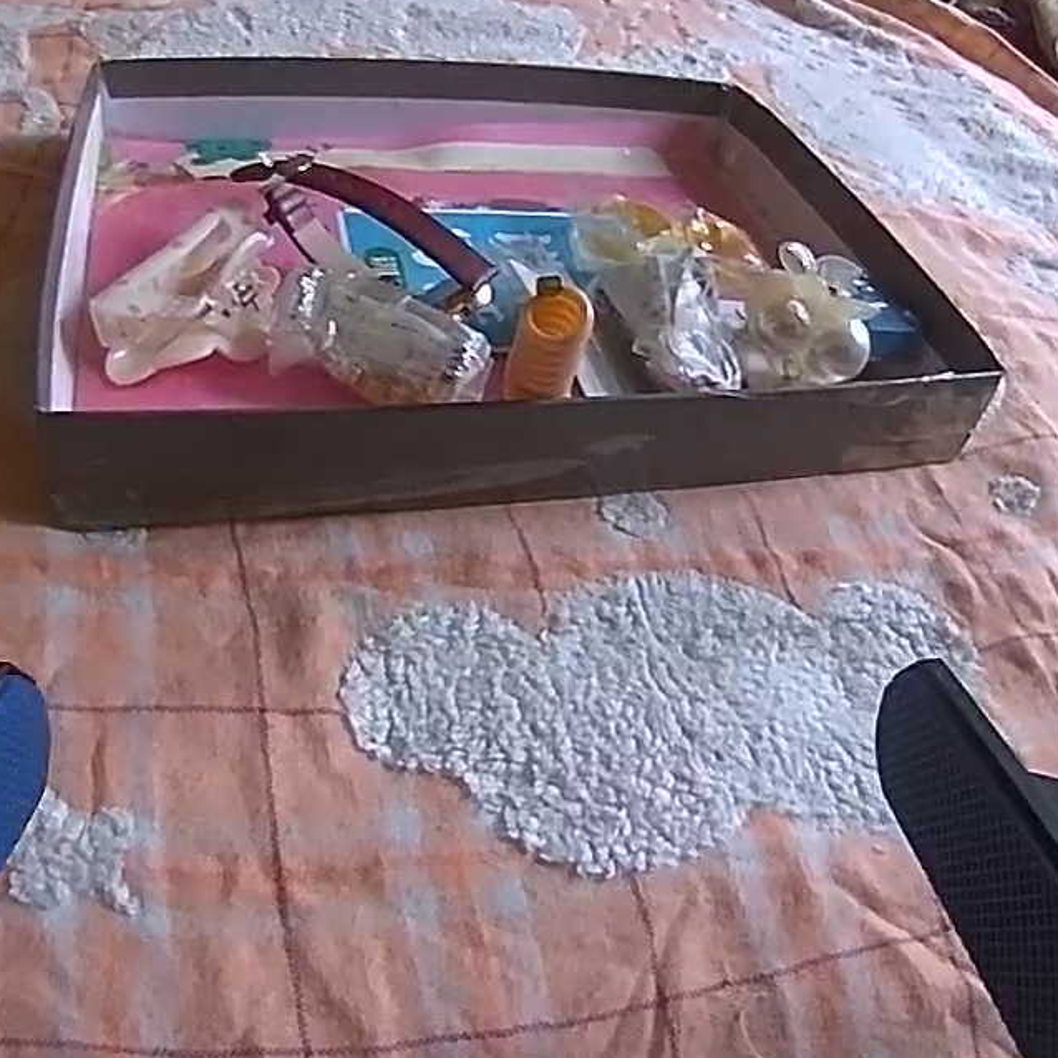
Would pulling the white hair clip to the left bring it closer to the centre of the photo?
A: yes
B: no
B
If only the right half of the picture were blacked out, would the white hair clip be mostly blacked out too?
A: yes
B: no
B
